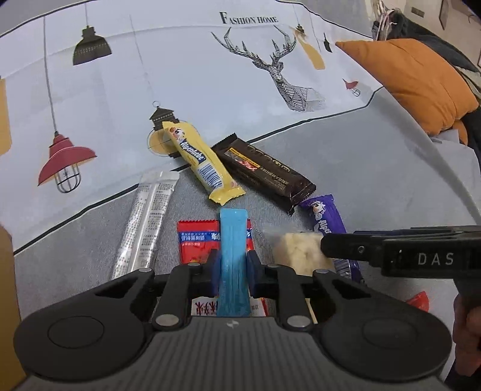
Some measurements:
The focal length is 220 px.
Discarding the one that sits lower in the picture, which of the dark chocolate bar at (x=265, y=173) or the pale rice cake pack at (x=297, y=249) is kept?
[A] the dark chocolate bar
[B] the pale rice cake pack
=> [A]
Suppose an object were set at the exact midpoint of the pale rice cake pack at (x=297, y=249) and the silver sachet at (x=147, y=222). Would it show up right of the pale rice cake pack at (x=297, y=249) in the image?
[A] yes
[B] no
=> [B]
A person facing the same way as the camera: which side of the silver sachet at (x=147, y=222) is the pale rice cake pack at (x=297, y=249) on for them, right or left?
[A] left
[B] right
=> [B]
